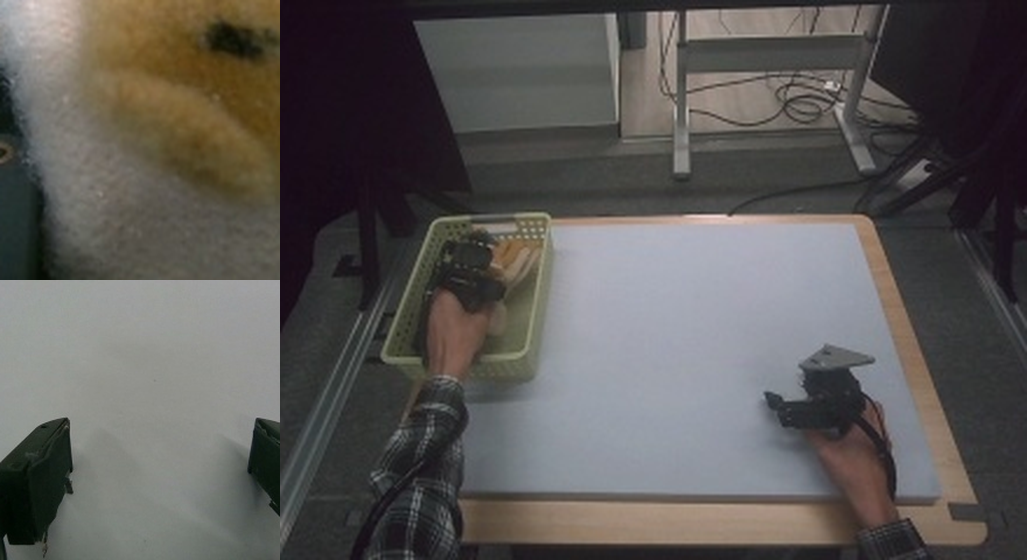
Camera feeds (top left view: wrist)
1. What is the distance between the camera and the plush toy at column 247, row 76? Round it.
approximately 2in
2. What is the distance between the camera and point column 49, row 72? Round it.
approximately 3in
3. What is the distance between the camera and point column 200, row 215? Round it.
approximately 3in
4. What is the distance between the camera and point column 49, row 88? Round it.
approximately 3in
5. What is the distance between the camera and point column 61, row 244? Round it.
approximately 3in
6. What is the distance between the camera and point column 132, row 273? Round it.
approximately 3in
